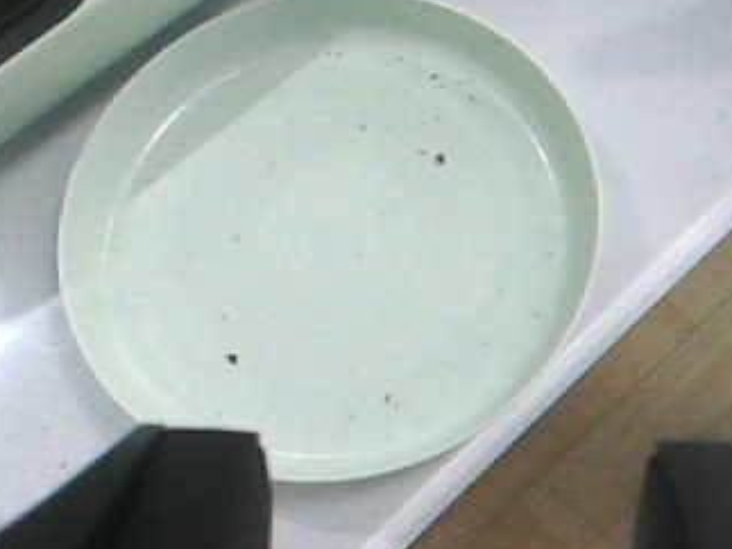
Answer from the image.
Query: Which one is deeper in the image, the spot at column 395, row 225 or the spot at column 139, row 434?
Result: the spot at column 395, row 225
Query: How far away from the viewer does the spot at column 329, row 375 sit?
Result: 374 millimeters
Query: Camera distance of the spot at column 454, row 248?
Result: 386 millimeters
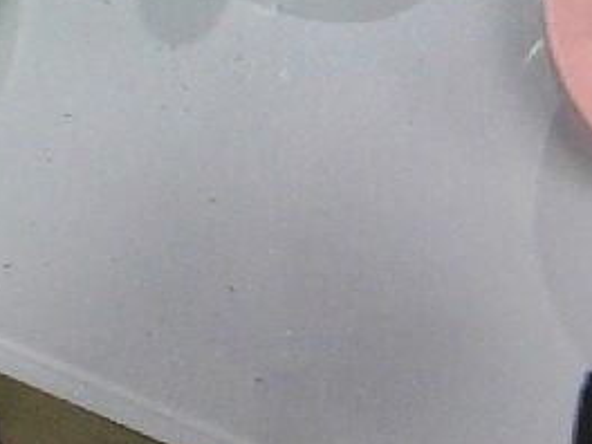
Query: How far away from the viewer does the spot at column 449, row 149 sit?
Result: 361 millimeters
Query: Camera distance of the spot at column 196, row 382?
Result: 343 millimeters
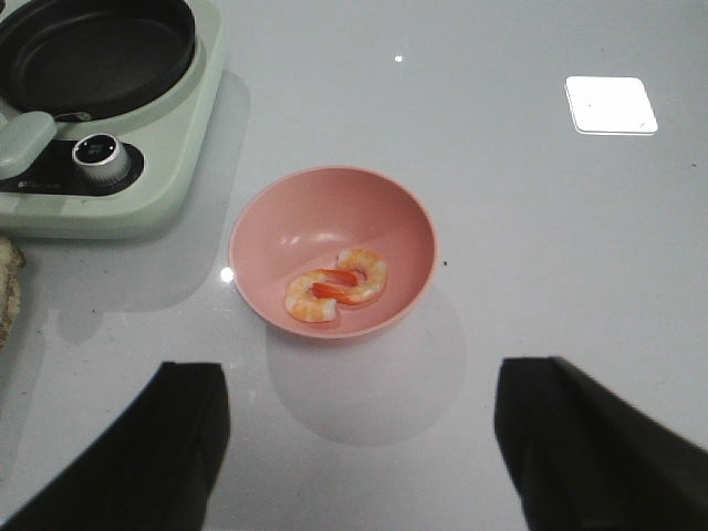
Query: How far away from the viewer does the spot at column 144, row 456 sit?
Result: 77 millimeters
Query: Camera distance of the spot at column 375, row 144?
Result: 487 millimeters
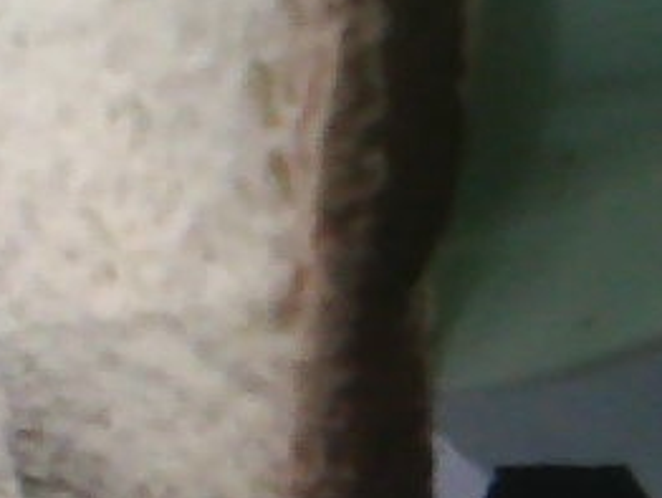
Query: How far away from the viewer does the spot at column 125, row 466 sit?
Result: 111 millimeters
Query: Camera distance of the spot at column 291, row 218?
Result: 89 millimeters
